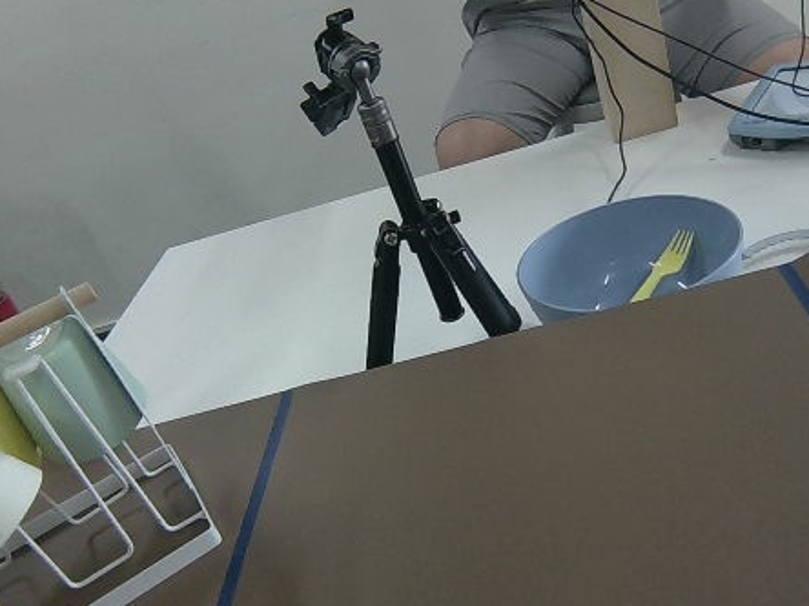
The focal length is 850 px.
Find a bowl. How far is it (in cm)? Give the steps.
Position in the image: (585, 266)
Endpoints: (517, 278), (740, 224)
Apparent size = sqrt((740 - 517)**2 + (278 - 224)**2) = 229 px
Real size ~ 19.6 cm
Depth = focal length * real size / apparent size = 850 * 19.6 / 229 = 72.8 cm
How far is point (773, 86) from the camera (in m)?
1.119
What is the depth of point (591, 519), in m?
0.477
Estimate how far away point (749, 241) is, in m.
0.866
